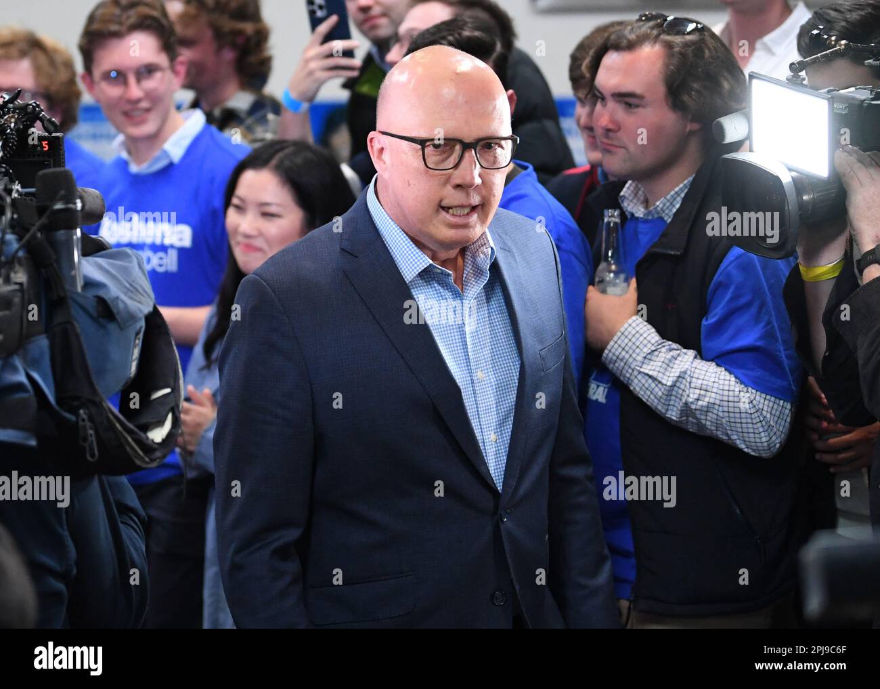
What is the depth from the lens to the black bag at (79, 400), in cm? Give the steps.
Opposite edges: (51, 248), (55, 465)
Actual size parallel to the image plane ≈ 29.7 cm
Size in pixels = sqrt((55 - 51)^2 + (465 - 248)^2) = 217 px
Focal length ≈ 1200 px
Depth = focal length * actual size / size in pixels = 1200 * 29.7 / 217 = 164.2 cm
